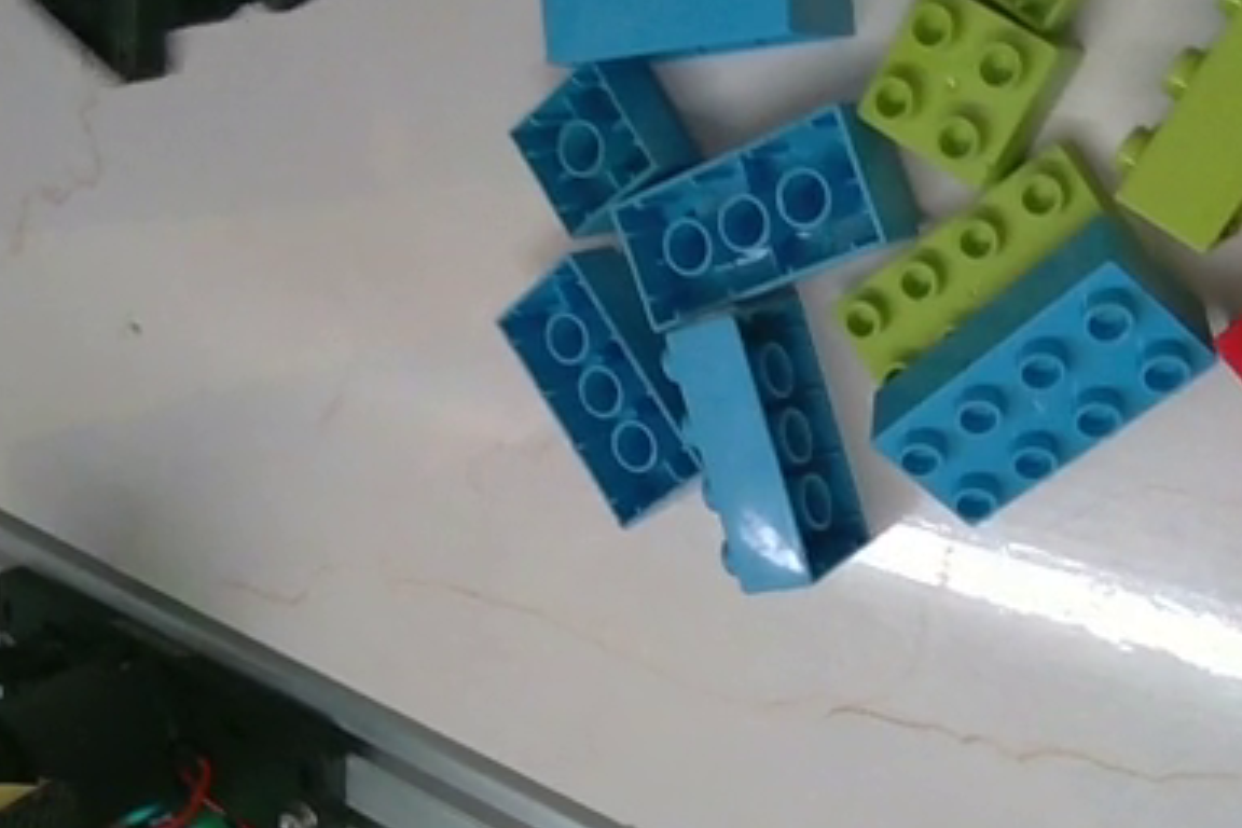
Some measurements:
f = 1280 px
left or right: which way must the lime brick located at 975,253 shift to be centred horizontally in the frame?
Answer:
left
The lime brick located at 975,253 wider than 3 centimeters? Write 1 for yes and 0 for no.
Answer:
0
